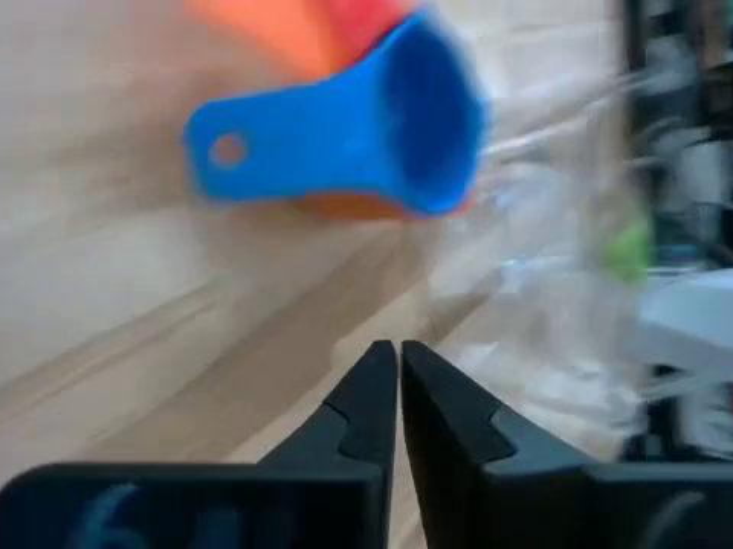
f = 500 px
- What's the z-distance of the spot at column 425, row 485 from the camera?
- Looks like 8.4 cm.
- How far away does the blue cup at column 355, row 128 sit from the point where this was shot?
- Maybe 16.9 cm.
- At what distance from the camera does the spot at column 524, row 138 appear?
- I'd estimate 41.1 cm.
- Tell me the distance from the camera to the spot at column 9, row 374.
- I'd say 14.4 cm.
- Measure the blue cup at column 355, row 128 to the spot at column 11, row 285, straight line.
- Just about 11.8 cm.
